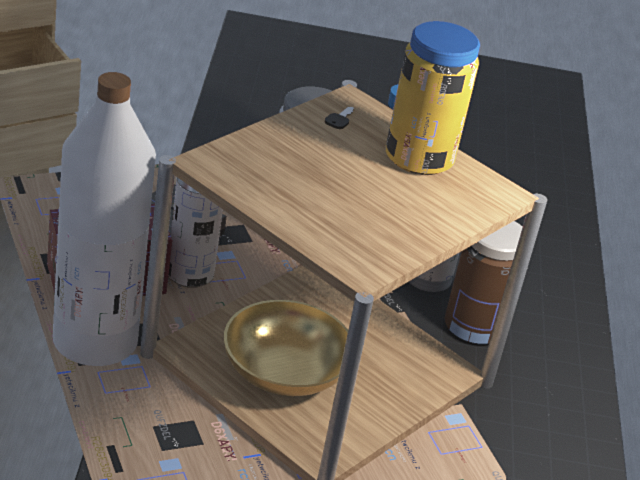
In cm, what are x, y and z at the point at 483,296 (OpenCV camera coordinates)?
(17.5, 6.0, 154.1)

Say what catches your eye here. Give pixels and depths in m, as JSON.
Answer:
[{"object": "key", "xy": [339, 118], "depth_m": 1.451}, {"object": "jar", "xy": [481, 285], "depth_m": 1.534}]

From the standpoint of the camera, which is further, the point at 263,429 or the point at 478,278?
the point at 478,278

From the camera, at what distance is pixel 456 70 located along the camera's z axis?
1.326m

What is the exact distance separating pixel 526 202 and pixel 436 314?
0.272 meters

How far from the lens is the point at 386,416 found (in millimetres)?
1454

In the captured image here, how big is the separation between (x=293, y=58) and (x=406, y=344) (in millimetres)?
627

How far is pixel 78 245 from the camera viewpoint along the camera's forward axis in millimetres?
1382

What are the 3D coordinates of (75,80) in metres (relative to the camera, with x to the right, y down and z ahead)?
(-0.492, -0.321, 2.900)

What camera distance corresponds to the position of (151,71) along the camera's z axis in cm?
364.9

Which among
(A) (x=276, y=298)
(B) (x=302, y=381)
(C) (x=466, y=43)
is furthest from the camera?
(A) (x=276, y=298)

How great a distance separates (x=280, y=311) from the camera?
1.520 meters

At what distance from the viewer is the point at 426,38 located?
1.331m

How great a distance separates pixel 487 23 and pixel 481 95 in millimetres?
2166

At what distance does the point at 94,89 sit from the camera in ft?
11.613

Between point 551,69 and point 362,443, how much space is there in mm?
894

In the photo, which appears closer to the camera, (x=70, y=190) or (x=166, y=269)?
(x=70, y=190)

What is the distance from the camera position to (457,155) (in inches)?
56.46
